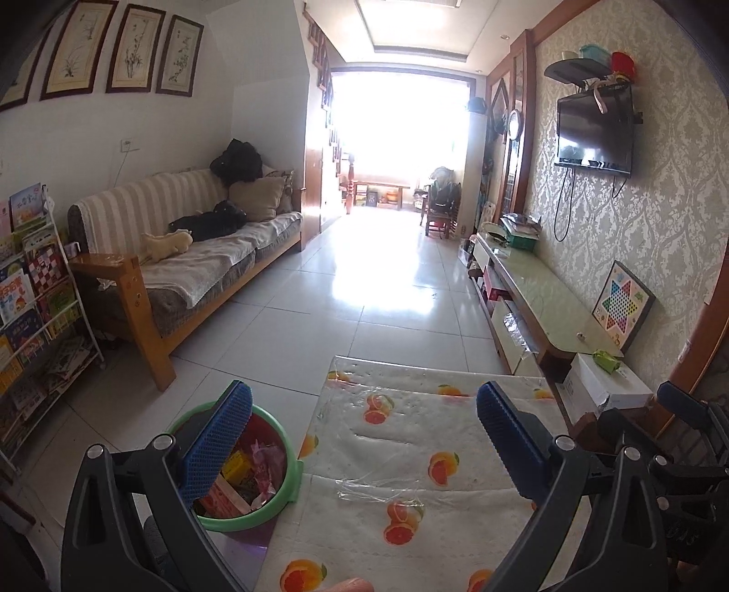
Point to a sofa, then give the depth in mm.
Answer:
[192,255], 1289 mm

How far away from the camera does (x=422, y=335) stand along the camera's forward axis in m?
1.51

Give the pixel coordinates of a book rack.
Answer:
[37,292]

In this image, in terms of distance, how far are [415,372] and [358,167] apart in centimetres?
443.8

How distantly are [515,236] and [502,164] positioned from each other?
1.16 m

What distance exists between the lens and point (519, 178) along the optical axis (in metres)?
1.87

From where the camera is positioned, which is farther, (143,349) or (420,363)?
(420,363)

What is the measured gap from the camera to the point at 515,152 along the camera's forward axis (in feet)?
6.27

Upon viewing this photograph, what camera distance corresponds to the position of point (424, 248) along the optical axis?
2883mm

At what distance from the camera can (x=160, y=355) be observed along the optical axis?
937 mm

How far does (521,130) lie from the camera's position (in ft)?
5.62

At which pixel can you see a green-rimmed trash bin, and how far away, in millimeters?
[242, 523], 261 millimeters

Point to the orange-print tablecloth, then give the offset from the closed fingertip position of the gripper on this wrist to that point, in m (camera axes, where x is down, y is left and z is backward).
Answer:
(410, 492), offset (0.252, -0.071, -0.229)

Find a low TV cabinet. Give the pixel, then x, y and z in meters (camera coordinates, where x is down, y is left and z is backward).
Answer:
(538,292), at (-0.068, -0.835, -1.163)

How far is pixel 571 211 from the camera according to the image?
1245 mm

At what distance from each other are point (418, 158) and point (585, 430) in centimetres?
439.4

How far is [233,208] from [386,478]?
178.9 cm

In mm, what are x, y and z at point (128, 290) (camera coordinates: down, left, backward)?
(-57, 842, -736)

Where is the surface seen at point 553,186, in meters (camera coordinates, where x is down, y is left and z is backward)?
(-0.803, -1.267, -1.437)

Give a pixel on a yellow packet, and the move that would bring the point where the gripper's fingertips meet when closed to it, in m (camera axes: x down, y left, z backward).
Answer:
[248,467], offset (0.237, 0.194, -0.256)

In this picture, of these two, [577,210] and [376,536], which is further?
[577,210]

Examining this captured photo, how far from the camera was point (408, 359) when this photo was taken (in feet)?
4.34

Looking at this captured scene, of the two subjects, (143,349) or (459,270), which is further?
(459,270)
